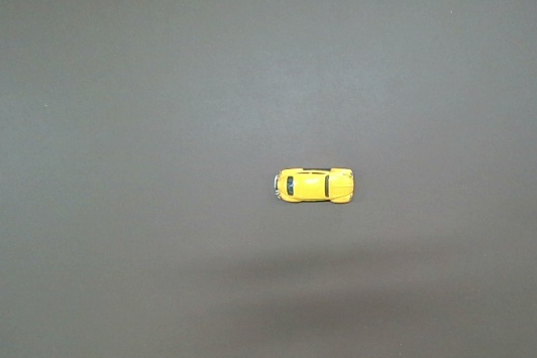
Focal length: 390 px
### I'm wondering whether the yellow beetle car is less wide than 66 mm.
yes

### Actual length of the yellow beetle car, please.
about 108 mm

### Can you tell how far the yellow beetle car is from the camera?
about 523 mm

